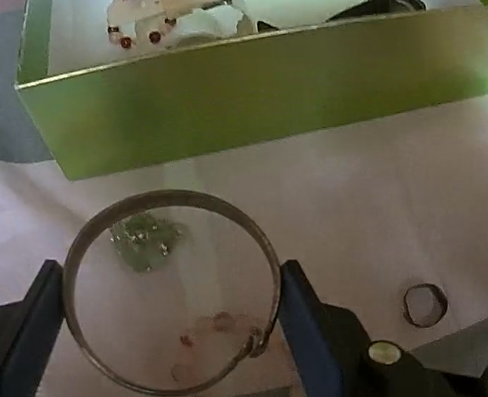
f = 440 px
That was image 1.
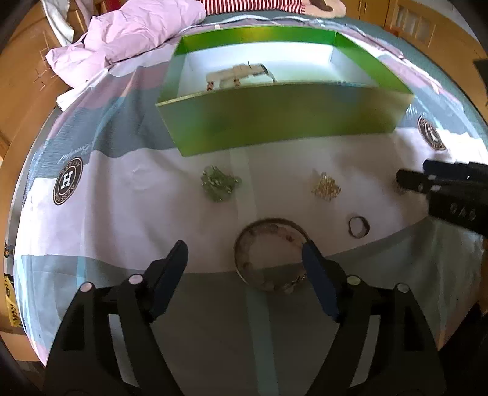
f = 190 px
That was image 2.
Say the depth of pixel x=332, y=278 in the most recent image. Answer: Roughly 73 millimetres.
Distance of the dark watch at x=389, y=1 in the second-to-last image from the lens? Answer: Roughly 245 millimetres.
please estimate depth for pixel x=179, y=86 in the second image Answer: Roughly 188 millimetres.
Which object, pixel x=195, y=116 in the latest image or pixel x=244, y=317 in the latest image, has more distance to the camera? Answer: Pixel x=195, y=116 in the latest image.
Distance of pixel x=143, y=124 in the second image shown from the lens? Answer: Roughly 212 millimetres.
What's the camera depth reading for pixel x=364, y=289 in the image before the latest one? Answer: Roughly 184 millimetres.
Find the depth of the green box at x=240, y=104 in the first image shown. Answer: Roughly 190 millimetres.
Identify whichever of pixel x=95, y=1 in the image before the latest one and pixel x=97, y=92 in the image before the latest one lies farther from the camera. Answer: Pixel x=95, y=1 in the image before the latest one.
